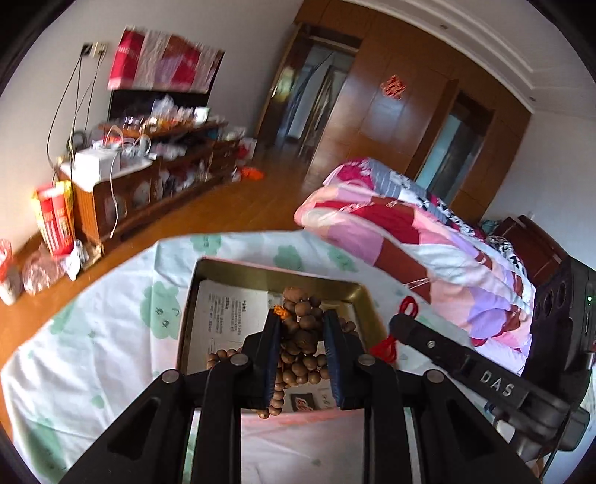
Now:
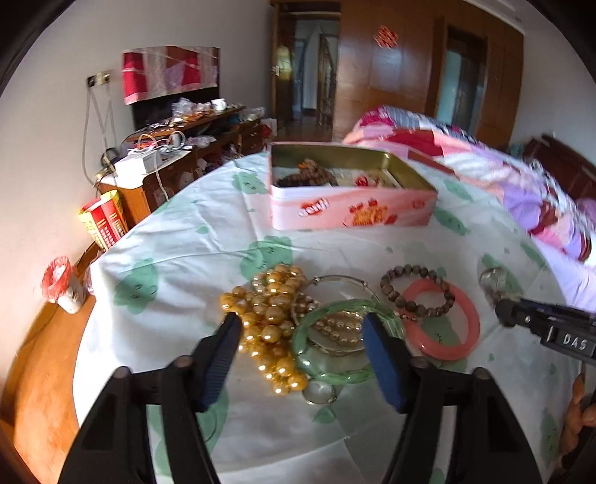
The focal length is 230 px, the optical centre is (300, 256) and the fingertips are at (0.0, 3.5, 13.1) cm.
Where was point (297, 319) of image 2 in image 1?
out of view
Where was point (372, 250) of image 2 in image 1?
[295, 464]
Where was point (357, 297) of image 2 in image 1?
out of view
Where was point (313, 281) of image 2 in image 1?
out of view
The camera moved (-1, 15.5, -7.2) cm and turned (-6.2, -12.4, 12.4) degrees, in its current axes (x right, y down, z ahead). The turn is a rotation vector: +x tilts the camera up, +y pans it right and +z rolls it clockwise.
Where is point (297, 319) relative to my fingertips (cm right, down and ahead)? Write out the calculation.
Match in image 1: out of view, so can't triangulate
Estimated depth ≈ 13.7 cm
Right of the camera = (x - centre x) × depth / focal length = (297 - 300) × 13.7 / 230 = -0.2 cm
Down from the camera = (y - centre y) × depth / focal length = (319 - 256) × 13.7 / 230 = 3.8 cm
Offset = (right, down, depth) - fingertips = (-0.2, 3.8, 13.7) - (0.0, 3.5, 13.1) = (-0.2, 0.3, 0.6) cm
Would the fingertips close on that exact spot? maybe
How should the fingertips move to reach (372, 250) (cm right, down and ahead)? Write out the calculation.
Match in image 1: (295, 464)
Lens distortion: too large to triangulate
Estimated depth ≈ 21.5 cm
Right of the camera ≈ 6.9 cm
Down from the camera ≈ -0.7 cm
Offset = (right, down, depth) - fingertips = (6.9, -0.7, 21.5) - (0.0, 3.5, 13.1) = (6.9, -4.2, 8.4) cm
Would the fingertips close on that exact spot? no
